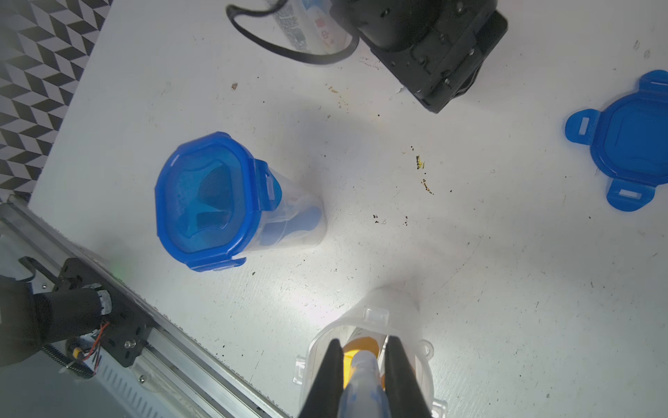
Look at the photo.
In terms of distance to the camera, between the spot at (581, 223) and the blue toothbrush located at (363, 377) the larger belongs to the spot at (581, 223).
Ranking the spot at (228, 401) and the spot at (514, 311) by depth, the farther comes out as the spot at (228, 401).
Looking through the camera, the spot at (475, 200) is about 255 millimeters away.
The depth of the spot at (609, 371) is 215 millimeters.
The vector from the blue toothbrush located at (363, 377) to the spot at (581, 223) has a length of 280 millimeters.
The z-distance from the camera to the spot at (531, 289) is 235 millimeters.
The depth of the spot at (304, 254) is 291 millimeters.
